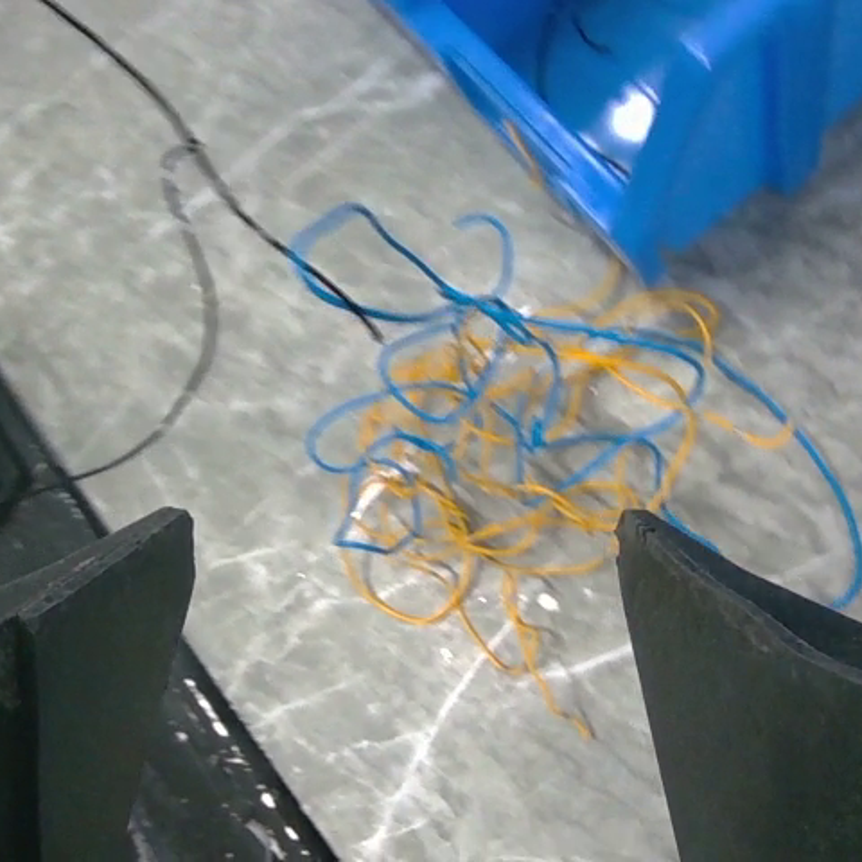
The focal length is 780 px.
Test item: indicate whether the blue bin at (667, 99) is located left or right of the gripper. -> Right.
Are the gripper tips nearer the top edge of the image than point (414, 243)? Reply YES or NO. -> NO.
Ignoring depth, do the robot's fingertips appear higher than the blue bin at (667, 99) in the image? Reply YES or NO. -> NO.
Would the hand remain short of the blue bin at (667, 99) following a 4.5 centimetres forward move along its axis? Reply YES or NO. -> YES.
